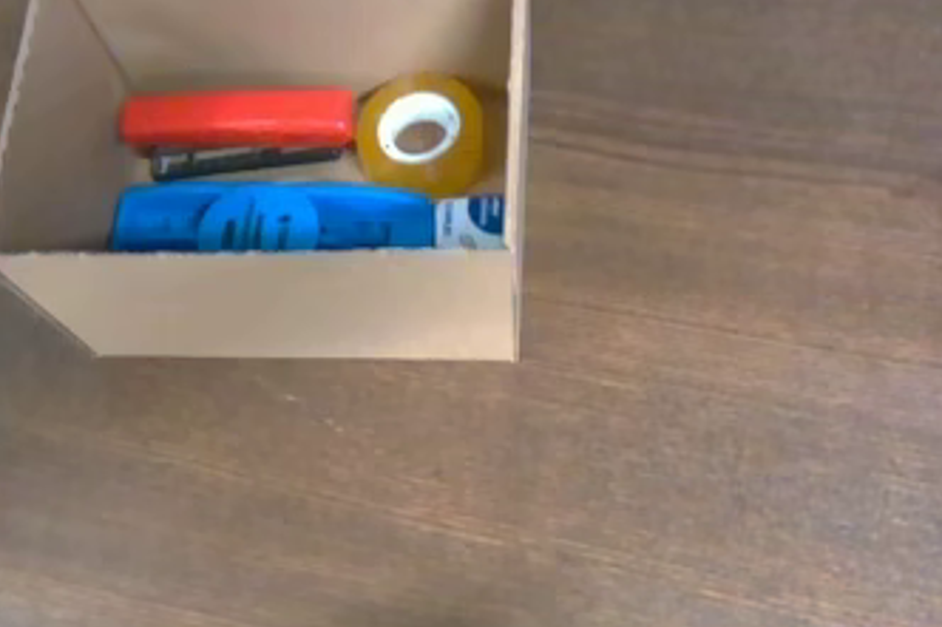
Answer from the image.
The close tape roll lies at roughly 42.0 cm from the camera.
To grasp the close tape roll, the gripper must open about 5.5 cm.
